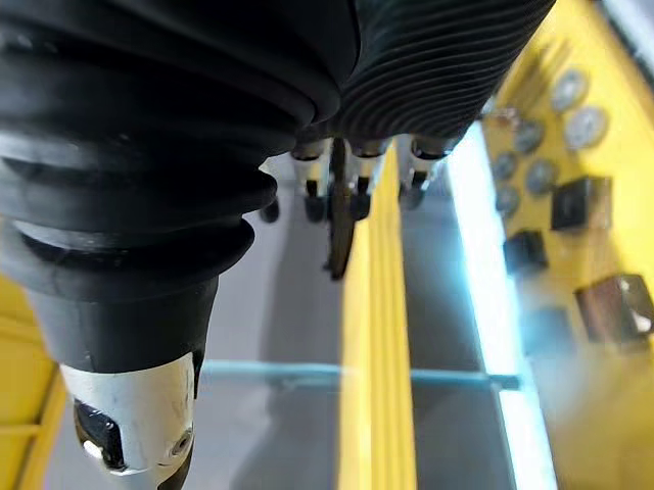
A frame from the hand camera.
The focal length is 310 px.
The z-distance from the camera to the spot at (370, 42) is 0.072 meters.
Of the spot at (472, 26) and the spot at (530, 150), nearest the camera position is the spot at (472, 26).
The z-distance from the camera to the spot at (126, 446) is 0.070 meters.
